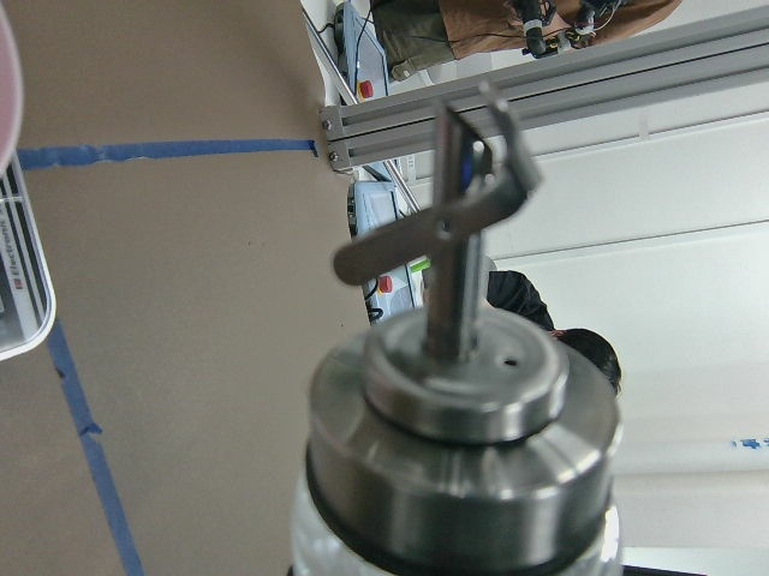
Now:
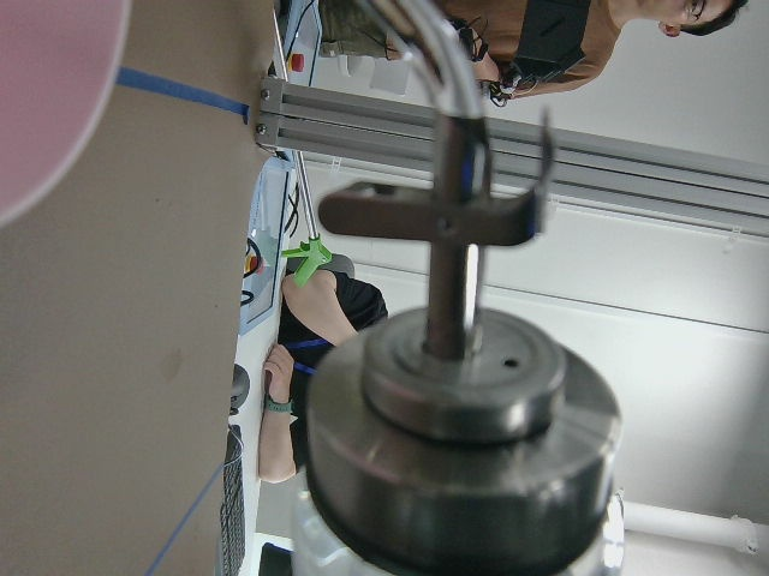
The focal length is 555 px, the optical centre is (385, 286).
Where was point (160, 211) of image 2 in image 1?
[256, 253]
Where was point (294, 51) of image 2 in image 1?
[360, 80]
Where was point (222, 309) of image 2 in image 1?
[349, 327]
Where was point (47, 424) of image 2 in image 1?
[205, 452]
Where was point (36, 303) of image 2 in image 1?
[163, 351]
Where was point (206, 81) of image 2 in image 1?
[264, 130]
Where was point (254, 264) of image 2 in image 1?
[385, 285]
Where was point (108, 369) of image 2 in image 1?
[249, 398]
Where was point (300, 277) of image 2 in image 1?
hidden
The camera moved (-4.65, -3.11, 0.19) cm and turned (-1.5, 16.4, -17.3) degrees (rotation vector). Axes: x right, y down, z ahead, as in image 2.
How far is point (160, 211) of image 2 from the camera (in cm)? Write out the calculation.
Match in image 1: (256, 253)
Lens distortion: small
With the camera's turn undone = (256, 253) rotated by (1.5, -16.4, 17.3) degrees = (94, 167)
Parallax in x = 94 - 160 = -66 px
Pixels from centre = 94 - 385 = -291 px
Depth = (focal length * move right - pixels from centre * move ahead) / parallax = (555 * (-4.65) - (-291) * 0.19) / (-66) = (-2580.75 - (-55.29)) / (-66) = -2525.46 / (-66) = 38.3 cm
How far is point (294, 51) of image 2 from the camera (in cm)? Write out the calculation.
Match in image 1: (360, 80)
Lens distortion: small
With the camera's turn undone = (360, 80) rotated by (1.5, -16.4, 17.3) degrees = (266, 32)
Parallax in x = 266 - 294 = -28 px
Pixels from centre = 266 - 385 = -119 px
Depth = (focal length * move right - pixels from centre * move ahead) / parallax = (555 * (-4.65) - (-119) * 0.19) / (-28) = (-2580.75 - (-22.61)) / (-28) = -2558.14 / (-28) = 91.4 cm
